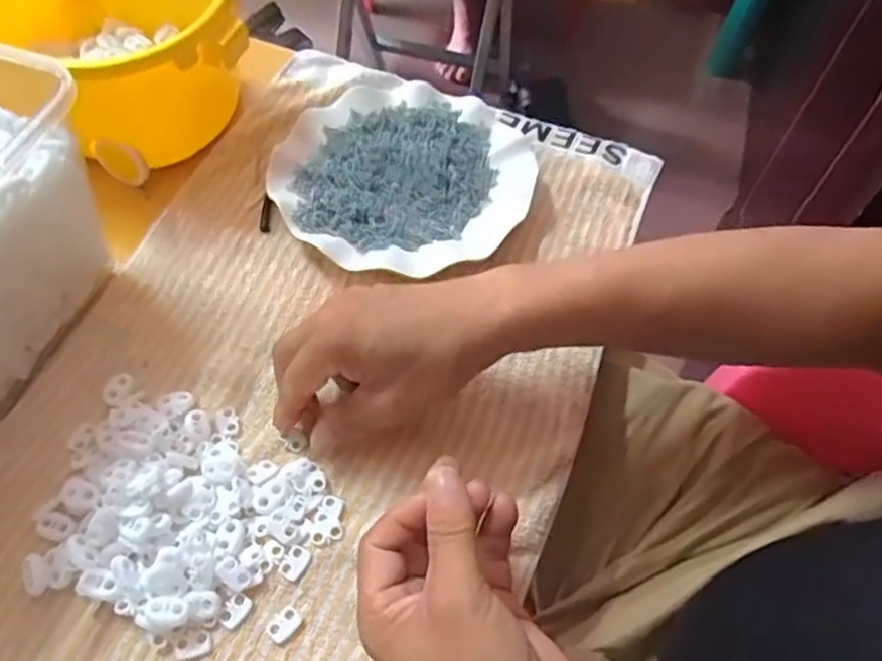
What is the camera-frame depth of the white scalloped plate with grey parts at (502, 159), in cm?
48.9
